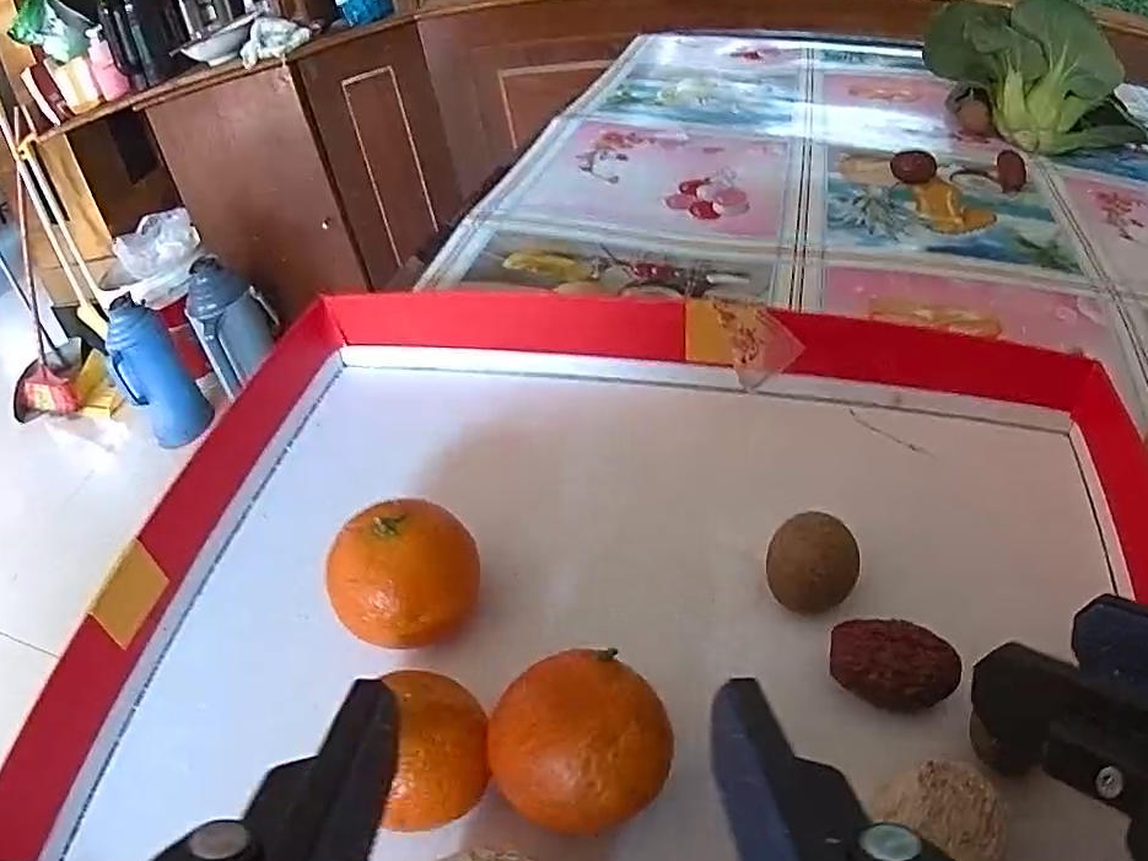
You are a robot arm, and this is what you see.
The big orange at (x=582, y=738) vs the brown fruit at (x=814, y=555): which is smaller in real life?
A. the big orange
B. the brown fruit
B
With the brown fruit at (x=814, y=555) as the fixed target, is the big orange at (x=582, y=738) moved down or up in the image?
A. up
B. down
A
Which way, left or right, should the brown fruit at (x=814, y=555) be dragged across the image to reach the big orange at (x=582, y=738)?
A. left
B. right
A
